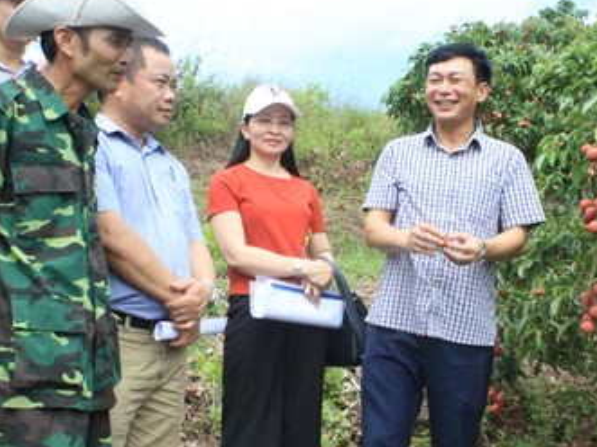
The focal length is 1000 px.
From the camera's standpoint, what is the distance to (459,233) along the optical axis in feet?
10.5

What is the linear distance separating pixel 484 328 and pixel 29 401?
162 centimetres

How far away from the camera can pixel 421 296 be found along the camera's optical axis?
3.29m

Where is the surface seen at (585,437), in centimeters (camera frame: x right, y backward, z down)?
(158, -548, 117)

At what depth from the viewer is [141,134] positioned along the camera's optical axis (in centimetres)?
300

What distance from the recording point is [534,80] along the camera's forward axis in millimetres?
4705

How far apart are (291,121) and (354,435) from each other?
2108 millimetres

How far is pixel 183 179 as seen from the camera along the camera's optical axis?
3152mm

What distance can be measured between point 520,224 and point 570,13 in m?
9.44

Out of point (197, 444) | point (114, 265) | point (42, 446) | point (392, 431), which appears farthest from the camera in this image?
point (197, 444)

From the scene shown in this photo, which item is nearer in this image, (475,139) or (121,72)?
(121,72)

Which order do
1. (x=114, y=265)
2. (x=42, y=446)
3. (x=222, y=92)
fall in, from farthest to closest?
(x=222, y=92), (x=114, y=265), (x=42, y=446)

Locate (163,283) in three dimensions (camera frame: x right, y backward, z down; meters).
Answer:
(-0.38, -2.79, 0.17)

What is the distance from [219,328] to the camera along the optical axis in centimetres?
323

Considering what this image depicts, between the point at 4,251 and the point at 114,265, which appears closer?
the point at 4,251

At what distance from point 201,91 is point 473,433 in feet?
33.2

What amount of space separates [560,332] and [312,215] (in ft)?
3.71

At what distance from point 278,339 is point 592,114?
132 centimetres

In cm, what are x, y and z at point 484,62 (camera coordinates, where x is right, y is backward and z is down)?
(63, -340, -54)

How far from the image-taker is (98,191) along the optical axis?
2.73 meters

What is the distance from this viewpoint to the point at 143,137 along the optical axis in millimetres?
3012

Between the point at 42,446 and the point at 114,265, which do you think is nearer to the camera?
the point at 42,446

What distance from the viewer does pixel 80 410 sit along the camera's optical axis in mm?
2239
